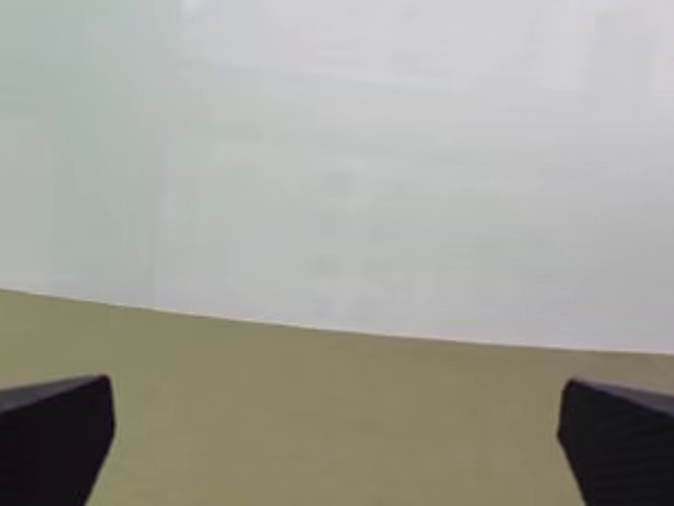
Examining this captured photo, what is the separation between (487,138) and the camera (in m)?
0.580

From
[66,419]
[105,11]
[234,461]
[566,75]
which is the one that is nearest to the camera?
[66,419]

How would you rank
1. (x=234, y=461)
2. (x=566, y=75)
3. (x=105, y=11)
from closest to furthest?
(x=234, y=461), (x=105, y=11), (x=566, y=75)

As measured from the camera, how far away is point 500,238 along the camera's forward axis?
60.0 centimetres

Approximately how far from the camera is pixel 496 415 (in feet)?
1.553

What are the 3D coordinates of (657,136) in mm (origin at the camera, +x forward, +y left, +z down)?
(598, -274, -97)

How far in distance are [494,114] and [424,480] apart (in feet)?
1.007

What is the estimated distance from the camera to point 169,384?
45.5cm

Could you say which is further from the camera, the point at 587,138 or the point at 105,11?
the point at 587,138

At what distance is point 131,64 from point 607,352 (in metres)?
0.450

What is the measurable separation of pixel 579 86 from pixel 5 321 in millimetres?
474

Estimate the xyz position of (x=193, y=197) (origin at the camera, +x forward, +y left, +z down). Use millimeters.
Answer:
(560, 108, -41)

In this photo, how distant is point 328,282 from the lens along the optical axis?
58.9cm

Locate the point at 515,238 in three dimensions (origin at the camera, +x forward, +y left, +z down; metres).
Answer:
(0.601, -0.145, -0.011)

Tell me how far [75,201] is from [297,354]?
20.3 cm

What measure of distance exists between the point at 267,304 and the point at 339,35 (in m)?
0.213

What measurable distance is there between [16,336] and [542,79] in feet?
1.434

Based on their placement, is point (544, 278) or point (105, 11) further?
point (544, 278)

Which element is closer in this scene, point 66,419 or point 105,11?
point 66,419

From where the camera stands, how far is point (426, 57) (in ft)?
1.830

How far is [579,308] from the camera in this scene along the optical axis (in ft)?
2.042

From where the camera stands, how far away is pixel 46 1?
19.95 inches

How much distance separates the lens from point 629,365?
1.927ft
